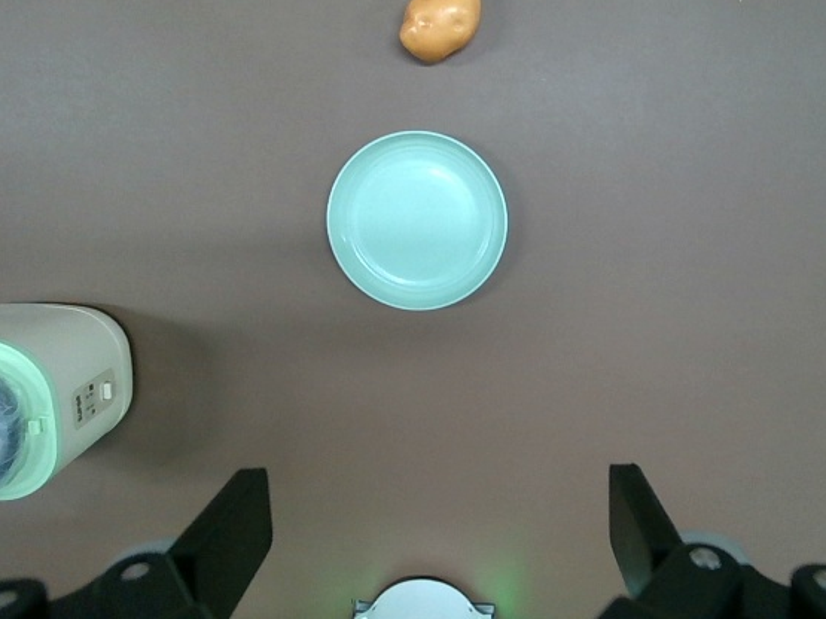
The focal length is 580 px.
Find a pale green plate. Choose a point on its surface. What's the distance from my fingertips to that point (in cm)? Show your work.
Where the fingertips would meet: at (445, 460), depth ≈ 15.5 cm
Pale green plate: at (415, 219), depth ≈ 65.0 cm
Ahead = object depth − fingertip depth = 65.0 − 15.5 = 49.5 cm
Right of the fingertips ≈ -6.4 cm
Down from the fingertips ≈ -10.2 cm
Straight-line distance = √(ahead² + right² + down²) = √(49.5² + (-6.4)² + (-10.2)²) = 50.9 cm
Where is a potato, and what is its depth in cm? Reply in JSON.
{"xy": [439, 20], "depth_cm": 56.6}
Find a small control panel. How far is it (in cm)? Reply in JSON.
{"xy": [90, 398], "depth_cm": 58.9}
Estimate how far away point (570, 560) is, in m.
0.740
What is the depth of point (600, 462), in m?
0.714
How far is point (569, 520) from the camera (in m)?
0.729
